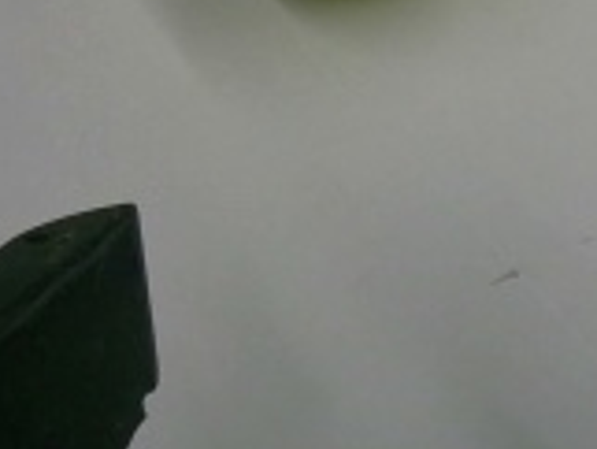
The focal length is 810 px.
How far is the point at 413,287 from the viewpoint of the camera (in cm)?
15.7

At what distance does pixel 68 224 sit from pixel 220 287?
0.243 feet

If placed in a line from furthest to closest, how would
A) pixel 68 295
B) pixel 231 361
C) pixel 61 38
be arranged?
pixel 61 38, pixel 231 361, pixel 68 295

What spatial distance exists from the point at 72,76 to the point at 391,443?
0.115 meters

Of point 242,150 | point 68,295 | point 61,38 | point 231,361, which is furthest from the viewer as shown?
point 61,38

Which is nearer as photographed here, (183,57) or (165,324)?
(165,324)

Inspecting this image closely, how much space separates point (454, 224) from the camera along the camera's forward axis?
6.47 inches

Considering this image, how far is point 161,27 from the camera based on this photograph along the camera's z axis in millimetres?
208

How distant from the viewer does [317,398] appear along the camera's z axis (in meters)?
0.146

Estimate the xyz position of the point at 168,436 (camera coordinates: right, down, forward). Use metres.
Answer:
(-0.021, 0.035, 0.145)

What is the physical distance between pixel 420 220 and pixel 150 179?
0.189 feet

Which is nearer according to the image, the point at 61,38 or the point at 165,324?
the point at 165,324

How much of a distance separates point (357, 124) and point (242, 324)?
54 millimetres

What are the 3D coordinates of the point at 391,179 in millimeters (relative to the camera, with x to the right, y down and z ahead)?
(20, -10, 173)

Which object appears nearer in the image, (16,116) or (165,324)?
(165,324)

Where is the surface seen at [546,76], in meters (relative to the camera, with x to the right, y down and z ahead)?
(0.060, -0.036, 0.187)

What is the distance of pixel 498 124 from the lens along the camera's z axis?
180 millimetres

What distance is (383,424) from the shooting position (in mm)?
142

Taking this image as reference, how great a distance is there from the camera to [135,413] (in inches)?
3.50

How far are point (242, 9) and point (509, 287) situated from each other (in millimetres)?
103

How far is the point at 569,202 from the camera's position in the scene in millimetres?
165

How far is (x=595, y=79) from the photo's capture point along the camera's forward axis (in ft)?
0.608

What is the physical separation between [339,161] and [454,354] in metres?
0.052
